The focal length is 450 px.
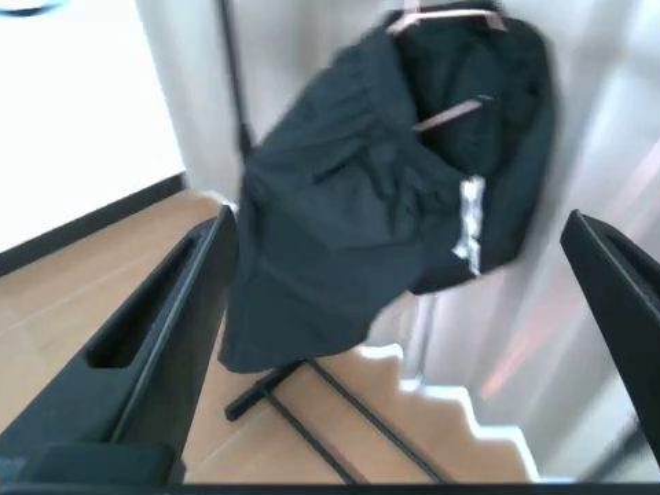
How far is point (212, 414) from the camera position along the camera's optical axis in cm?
131.5

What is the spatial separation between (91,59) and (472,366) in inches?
62.96

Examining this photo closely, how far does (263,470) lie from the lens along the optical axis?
1193mm

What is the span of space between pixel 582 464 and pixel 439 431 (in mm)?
376

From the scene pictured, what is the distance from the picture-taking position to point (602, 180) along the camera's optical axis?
2.103 ft

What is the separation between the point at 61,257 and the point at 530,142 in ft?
5.880

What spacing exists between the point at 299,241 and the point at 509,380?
0.765 m

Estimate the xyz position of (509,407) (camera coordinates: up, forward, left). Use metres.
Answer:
(-0.426, 1.131, -0.476)

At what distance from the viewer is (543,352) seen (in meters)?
0.952

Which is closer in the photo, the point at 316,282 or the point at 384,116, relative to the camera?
the point at 384,116

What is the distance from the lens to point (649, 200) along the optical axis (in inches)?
24.50

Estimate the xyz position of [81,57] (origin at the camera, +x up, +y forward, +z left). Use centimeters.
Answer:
(64.4, 155.3, 83.4)

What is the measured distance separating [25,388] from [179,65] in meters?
1.117

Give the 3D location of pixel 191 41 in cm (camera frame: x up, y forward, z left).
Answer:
(63.4, 139.4, 42.3)

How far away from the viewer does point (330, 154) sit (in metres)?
0.495

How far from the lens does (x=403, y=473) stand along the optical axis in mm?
1161

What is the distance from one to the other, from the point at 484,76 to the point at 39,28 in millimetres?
1512

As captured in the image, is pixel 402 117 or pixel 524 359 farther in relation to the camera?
pixel 524 359

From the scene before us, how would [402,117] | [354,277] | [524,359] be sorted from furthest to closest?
[524,359], [354,277], [402,117]

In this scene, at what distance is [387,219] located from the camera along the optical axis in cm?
52.1

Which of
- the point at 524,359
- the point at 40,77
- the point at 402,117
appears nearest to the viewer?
the point at 402,117

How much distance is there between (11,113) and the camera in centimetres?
150.0

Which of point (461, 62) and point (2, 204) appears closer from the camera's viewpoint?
point (461, 62)
